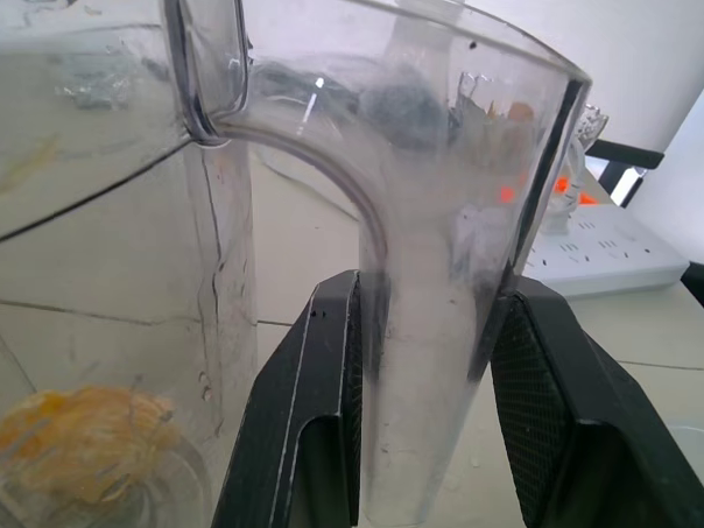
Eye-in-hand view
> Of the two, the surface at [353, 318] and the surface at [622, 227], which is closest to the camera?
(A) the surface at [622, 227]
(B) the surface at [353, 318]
B
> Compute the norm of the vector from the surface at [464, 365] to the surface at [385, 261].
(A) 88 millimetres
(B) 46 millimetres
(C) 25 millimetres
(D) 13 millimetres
C
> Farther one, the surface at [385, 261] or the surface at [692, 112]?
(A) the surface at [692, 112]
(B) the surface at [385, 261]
A
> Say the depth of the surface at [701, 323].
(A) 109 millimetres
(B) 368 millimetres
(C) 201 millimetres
B
